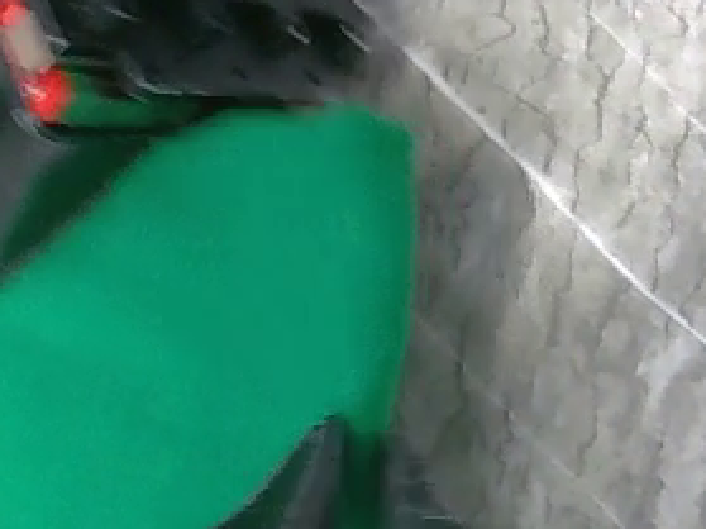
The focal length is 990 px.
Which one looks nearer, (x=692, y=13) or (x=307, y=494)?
(x=307, y=494)

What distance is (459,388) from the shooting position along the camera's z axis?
0.21 meters

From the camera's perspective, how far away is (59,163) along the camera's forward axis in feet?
0.59

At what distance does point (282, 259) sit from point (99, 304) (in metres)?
0.04

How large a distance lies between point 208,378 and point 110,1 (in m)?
0.08

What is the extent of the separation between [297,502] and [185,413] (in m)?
0.10

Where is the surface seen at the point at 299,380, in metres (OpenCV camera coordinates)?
(-0.011, 0.023, 0.198)

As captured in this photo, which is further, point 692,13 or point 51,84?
point 692,13

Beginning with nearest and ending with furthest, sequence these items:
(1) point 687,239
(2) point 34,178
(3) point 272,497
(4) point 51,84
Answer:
(3) point 272,497 < (4) point 51,84 < (2) point 34,178 < (1) point 687,239

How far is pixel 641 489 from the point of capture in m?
0.20

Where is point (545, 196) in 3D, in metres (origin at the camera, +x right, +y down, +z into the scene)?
(0.042, -0.015, 0.217)

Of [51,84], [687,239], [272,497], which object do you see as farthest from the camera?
[687,239]

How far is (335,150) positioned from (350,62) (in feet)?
0.06

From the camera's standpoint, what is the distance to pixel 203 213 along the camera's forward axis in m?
0.21

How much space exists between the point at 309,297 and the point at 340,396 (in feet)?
0.07

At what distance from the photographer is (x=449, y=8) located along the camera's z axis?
9.00 inches

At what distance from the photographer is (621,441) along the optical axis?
0.20 meters

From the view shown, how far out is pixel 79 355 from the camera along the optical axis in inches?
8.50

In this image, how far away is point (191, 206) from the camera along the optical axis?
0.698 feet

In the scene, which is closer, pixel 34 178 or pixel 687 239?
pixel 34 178

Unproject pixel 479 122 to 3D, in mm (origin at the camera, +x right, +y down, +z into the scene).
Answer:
(28, -31, 222)

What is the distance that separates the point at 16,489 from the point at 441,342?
9.7 centimetres

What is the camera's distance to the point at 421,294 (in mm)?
217
